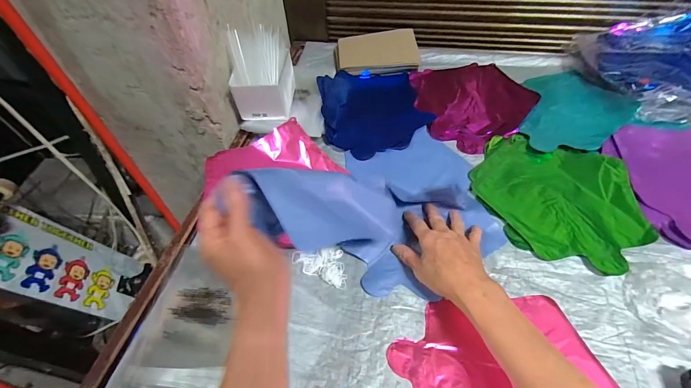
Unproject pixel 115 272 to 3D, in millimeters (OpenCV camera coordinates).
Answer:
(-693, 236, 1008)

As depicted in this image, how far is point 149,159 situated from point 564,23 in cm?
100.7

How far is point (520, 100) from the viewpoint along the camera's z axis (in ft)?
2.22

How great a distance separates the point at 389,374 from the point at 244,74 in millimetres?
533

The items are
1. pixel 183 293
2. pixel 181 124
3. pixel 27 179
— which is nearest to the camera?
pixel 183 293

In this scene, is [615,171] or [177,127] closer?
[615,171]

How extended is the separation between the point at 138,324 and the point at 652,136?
0.90 meters

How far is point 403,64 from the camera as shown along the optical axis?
0.78m

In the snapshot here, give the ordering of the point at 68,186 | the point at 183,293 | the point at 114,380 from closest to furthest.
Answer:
the point at 114,380 → the point at 183,293 → the point at 68,186

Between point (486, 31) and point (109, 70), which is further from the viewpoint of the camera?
point (486, 31)

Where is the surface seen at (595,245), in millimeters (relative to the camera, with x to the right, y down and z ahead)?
(343, 71, 458)

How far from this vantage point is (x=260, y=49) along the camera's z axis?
60.7 centimetres

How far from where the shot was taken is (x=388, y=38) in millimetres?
806

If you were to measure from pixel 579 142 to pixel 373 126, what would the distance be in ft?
1.20

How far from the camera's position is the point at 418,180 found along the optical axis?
1.928 feet

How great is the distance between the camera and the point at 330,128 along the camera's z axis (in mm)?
636

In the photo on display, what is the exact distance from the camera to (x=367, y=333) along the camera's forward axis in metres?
0.42

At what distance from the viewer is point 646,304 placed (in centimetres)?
41.6

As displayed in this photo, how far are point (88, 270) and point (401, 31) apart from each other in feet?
3.46

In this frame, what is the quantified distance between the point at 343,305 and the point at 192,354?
203 millimetres

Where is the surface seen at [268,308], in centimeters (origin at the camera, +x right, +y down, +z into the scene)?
(-7.5, 11.2, 32.6)

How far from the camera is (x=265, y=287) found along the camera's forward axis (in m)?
0.33

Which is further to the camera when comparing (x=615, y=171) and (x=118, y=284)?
(x=118, y=284)
